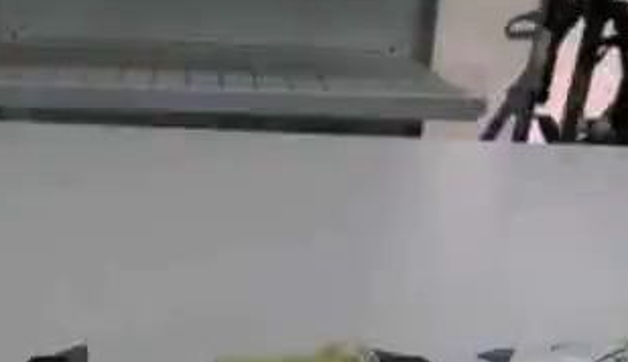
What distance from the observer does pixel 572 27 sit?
4.397 feet

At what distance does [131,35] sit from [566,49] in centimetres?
84.5

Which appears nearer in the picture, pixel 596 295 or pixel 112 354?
pixel 112 354

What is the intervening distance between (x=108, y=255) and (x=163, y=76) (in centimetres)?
80.0

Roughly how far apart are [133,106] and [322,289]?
768mm

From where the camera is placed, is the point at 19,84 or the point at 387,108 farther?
the point at 387,108

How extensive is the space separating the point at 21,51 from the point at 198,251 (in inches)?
40.07

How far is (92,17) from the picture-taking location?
1337 mm

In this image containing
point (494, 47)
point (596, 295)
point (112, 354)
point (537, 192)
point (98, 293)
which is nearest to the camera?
point (112, 354)

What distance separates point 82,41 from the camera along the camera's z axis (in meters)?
1.342

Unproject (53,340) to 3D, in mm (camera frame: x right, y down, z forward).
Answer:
(-121, 75, 296)

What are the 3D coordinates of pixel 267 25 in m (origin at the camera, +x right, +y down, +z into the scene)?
(-0.102, -0.324, 1.412)

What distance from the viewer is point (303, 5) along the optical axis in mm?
1412

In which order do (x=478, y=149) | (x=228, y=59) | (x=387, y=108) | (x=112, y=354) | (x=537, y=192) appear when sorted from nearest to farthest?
(x=112, y=354) → (x=537, y=192) → (x=478, y=149) → (x=387, y=108) → (x=228, y=59)

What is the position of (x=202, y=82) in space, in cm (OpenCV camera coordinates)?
(-19.2, -16.8, 113.2)

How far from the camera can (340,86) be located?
117.9 centimetres

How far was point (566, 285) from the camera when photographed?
16.37 inches

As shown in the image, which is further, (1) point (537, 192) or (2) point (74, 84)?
(2) point (74, 84)

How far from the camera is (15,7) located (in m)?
1.300

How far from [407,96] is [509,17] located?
1.581ft

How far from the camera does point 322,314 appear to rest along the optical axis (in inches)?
13.89

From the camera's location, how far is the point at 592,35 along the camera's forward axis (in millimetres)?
1292

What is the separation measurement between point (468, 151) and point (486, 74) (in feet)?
3.022
